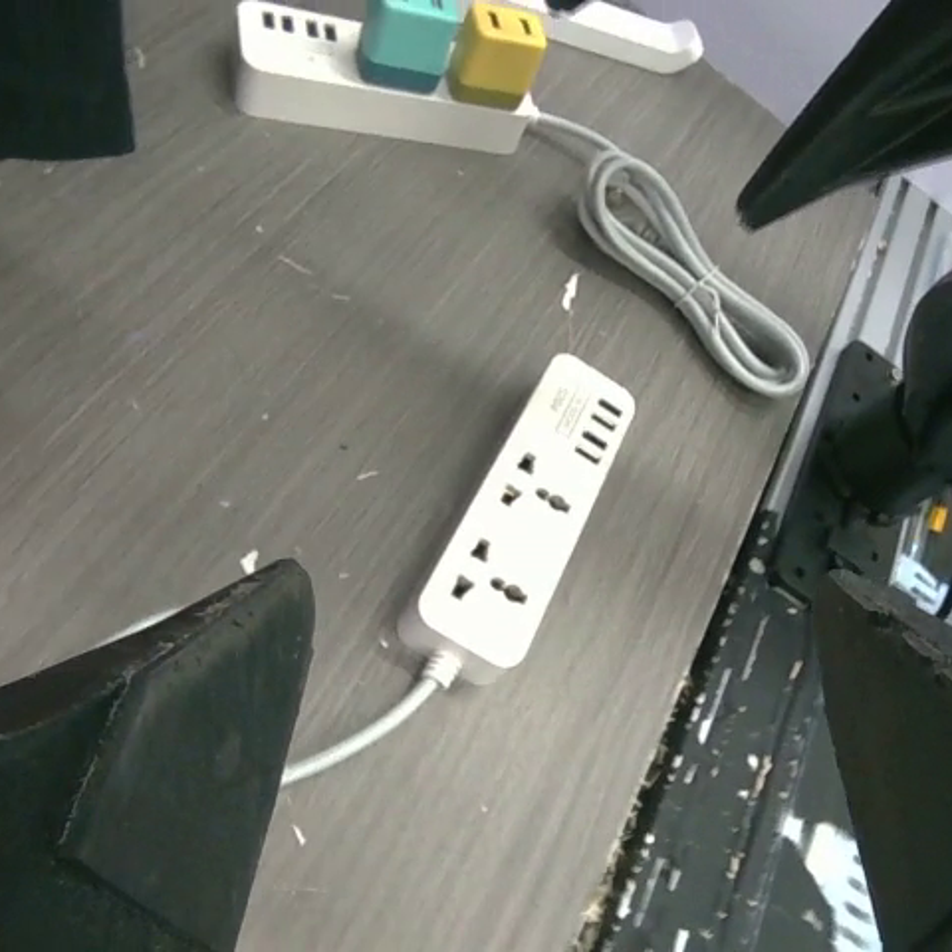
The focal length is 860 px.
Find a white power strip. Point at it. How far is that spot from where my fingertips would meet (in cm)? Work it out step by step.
Where the fingertips would meet: at (560, 584), depth ≈ 14.9 cm
White power strip: at (473, 615), depth ≈ 34.2 cm
Forward = object depth − fingertip depth = 34.2 − 14.9 = 19.3 cm
Right of the fingertips ≈ -3.8 cm
Down from the fingertips ≈ 3.6 cm
Distance = √(forward² + right² + down²) = √(19.3² + (-3.8)² + 3.6²) = 20.0 cm
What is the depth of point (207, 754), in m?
0.105
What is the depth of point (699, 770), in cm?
39.0
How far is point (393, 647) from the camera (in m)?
0.355
